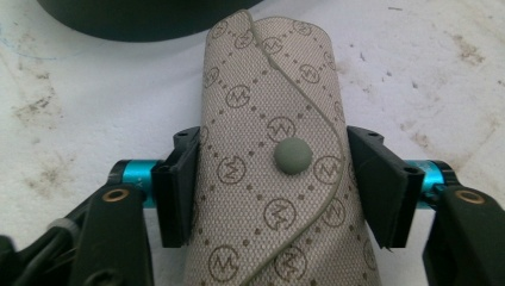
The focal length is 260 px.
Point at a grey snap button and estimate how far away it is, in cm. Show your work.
Location: (292, 156)
Opposite edges: (274, 156), (312, 156)
Size in pixels = 312 - 274 = 38 px
Physical size: about 1.1 cm
Depth = focal length * physical size / size in pixels = 260 * 1.1 / 38 = 7.5 cm
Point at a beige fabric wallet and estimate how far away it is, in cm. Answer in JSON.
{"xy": [274, 89], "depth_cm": 8.8}
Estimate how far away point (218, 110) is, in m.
0.09
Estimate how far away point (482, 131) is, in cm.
12.2
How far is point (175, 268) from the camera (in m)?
0.09
